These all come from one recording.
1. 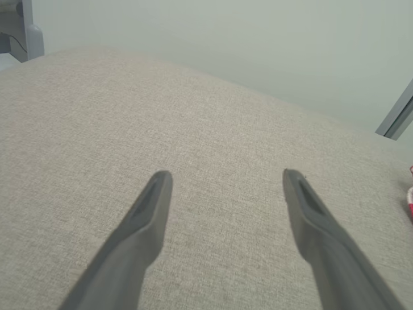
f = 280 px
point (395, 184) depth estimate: 0.304 m.
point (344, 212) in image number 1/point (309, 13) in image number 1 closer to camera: Point (344, 212) in image number 1.
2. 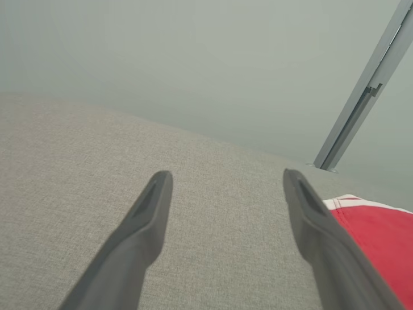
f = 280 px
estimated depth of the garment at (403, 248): 0.232 m.
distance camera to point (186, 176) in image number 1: 0.242 m.
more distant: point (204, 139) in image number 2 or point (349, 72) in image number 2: Point (349, 72) in image number 2.
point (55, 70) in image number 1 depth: 0.360 m.
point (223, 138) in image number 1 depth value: 0.299 m.
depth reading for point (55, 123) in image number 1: 0.268 m.
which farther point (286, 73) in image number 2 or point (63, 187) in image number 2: Point (286, 73) in image number 2.
